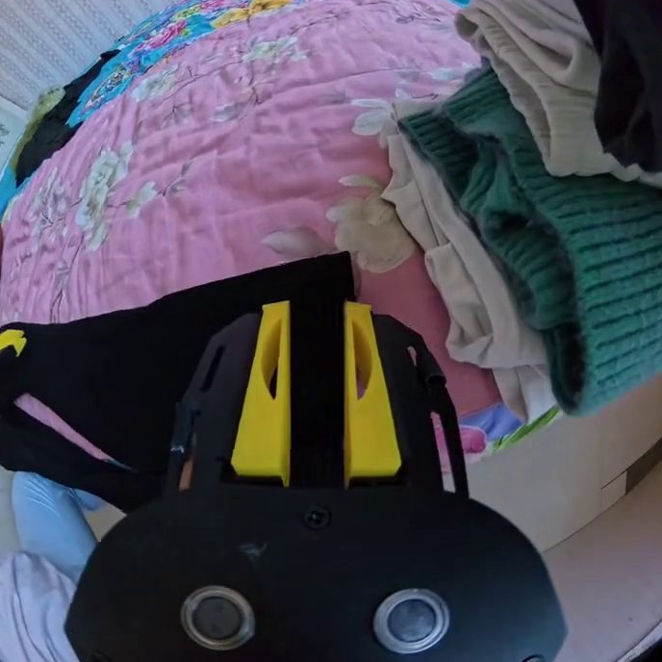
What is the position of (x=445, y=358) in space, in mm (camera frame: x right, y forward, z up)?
(79, 177, -20)

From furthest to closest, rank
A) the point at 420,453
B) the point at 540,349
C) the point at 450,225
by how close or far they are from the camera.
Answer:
the point at 450,225 → the point at 540,349 → the point at 420,453

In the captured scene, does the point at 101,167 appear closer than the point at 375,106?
No

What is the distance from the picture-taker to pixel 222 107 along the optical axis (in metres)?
0.254

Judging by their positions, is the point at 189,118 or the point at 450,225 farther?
the point at 189,118

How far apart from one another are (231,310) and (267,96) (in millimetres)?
267

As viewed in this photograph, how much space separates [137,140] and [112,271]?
234mm

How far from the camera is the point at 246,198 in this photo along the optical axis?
0.218 m

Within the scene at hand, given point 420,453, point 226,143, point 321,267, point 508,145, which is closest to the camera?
point 420,453

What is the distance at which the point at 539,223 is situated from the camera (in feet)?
0.292

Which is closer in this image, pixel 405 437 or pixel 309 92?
pixel 405 437

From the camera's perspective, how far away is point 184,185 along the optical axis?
0.775 ft

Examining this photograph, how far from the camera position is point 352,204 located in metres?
0.201

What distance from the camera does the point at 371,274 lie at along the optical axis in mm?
191

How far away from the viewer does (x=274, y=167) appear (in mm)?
218

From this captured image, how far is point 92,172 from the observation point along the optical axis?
0.302 m

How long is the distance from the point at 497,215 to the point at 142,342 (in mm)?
289

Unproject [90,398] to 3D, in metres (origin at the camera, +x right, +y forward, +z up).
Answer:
(-0.274, 0.232, -0.086)

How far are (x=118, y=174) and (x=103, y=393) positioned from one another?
31.1cm

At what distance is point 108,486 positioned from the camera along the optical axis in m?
0.220

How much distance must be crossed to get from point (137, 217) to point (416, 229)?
29.7 cm

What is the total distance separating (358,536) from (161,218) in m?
0.306

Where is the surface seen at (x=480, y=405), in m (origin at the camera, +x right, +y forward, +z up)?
(0.105, 0.171, -0.054)
